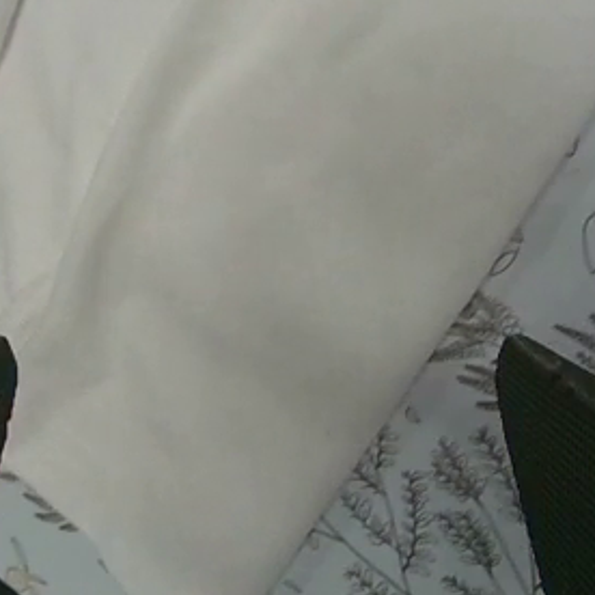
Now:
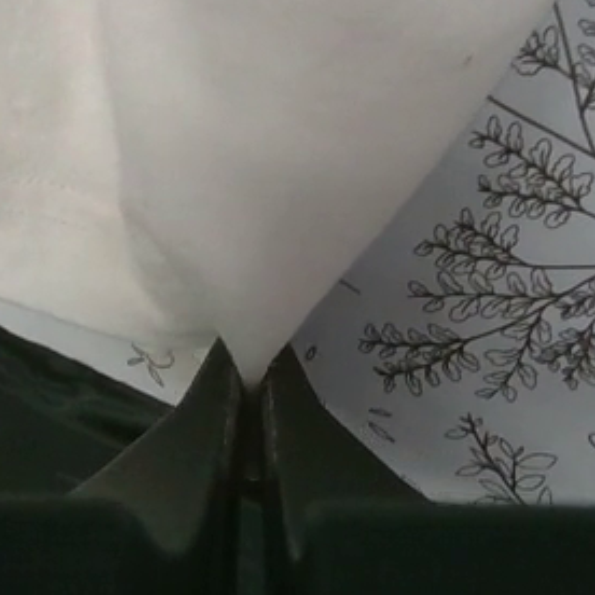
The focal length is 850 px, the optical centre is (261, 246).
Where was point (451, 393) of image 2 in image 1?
out of view
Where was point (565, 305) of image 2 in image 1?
out of view
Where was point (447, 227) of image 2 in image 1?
out of view
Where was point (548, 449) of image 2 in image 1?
out of view
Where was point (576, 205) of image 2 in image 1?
out of view
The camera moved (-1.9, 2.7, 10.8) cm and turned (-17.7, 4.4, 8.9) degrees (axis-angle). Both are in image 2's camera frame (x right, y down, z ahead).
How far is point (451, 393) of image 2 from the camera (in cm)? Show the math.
In image 1: out of view, so can't triangulate
Depth by eye ≈ 14.6 cm
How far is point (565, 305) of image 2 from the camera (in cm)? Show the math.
In image 1: out of view, so can't triangulate
Depth by eye ≈ 13.1 cm
